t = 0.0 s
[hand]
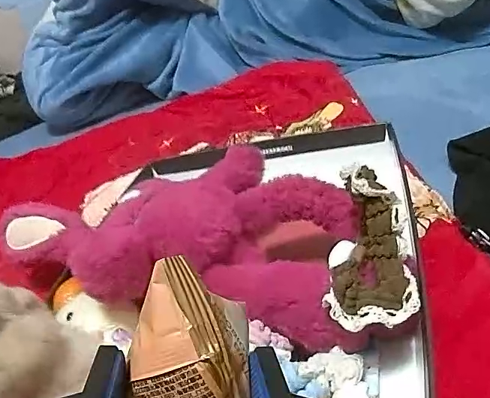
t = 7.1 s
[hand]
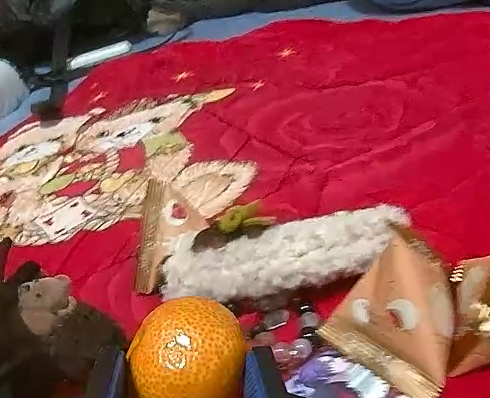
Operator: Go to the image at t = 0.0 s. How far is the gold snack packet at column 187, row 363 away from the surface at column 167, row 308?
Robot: 1.5 centimeters
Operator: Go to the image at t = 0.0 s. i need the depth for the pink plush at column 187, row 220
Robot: 22.8 centimeters
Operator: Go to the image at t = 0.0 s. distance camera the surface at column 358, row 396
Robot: 15.6 centimeters
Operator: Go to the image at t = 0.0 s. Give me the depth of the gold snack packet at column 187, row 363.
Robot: 10.0 centimeters
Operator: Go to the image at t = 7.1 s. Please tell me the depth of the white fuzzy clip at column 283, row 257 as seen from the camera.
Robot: 20.0 centimeters
